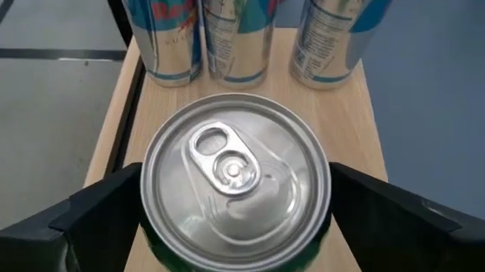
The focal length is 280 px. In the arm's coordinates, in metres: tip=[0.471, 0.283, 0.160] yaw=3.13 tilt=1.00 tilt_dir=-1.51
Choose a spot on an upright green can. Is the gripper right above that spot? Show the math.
Upright green can: at (235, 182)
Spot straight below the gripper: (236, 177)
Gap right in the image ≈ 0.000 m
Gap up in the image ≈ -0.012 m
Image right, in the arm's axes = (cos(yaw), sin(yaw)) = (cos(3.13), sin(3.13)) = (-1.000, 0.012)
Image up, in the arm's axes = (-sin(yaw), cos(yaw)) = (-0.012, -1.000)
Move = gap right × image right + gap up × image up = 0.000 × (-1.000, 0.012) + (-0.012) × (-0.012, -1.000) = (0.000, 0.012) m
Target = tip + move = (0.471, 0.283) + (0.000, 0.012) = (0.471, 0.295) m
Distance to move = √(0.000² + 0.012²) = 0.012 m
Lined up (within 0.02 m)? 0.012 < 0.02, so yes
